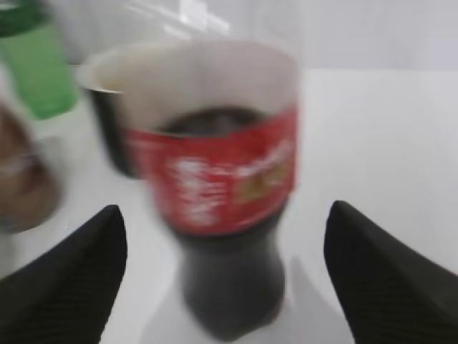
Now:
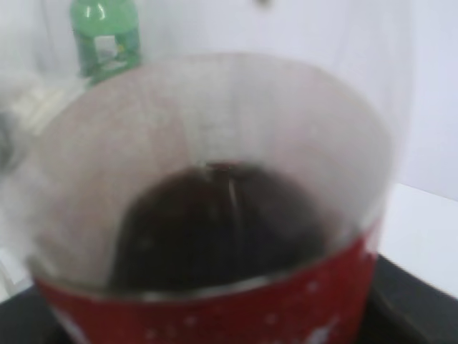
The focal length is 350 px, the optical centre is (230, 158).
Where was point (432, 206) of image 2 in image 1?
[372, 83]
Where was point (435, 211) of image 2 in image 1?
[376, 87]
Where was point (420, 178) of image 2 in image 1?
[352, 61]
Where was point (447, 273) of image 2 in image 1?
[406, 139]
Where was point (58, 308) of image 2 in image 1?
on the gripper
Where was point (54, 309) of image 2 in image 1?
on the gripper
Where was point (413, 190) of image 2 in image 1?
[348, 74]
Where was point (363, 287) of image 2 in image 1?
on the gripper
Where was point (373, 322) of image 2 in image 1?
on the gripper
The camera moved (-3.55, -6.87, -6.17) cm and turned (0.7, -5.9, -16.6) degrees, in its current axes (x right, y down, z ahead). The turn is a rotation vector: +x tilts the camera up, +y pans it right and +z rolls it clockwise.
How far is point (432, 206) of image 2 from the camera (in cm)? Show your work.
Match in image 1: (372, 83)
Lens distortion: small
With the camera's turn undone = (372, 83) rotated by (-0.7, 5.9, 16.6) degrees = (431, 135)
Shift in y = 135 − 206 = -71 px
Pixels from centre = 135 − 158 = -23 px
Depth = (focal length × move down − pixels from centre × move ahead) ÷ shift = (350 × (-6.87) − (-23) × (-6.17)) ÷ (-71) = (-2404.5 − 141.91) ÷ (-71) = -2546.41 ÷ (-71) = 35.9 cm
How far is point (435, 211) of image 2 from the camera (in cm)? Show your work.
Match in image 1: (376, 87)
Lens distortion: small
With the camera's turn undone = (376, 87) rotated by (-0.7, 5.9, 16.6) degrees = (434, 140)
Shift in y = 140 − 211 = -71 px
Pixels from centre = 140 − 158 = -18 px
Depth = (focal length × move down − pixels from centre × move ahead) ÷ shift = (350 × (-6.87) − (-18) × (-6.17)) ÷ (-71) = (-2404.5 − 111.06) ÷ (-71) = -2515.56 ÷ (-71) = 35.4 cm
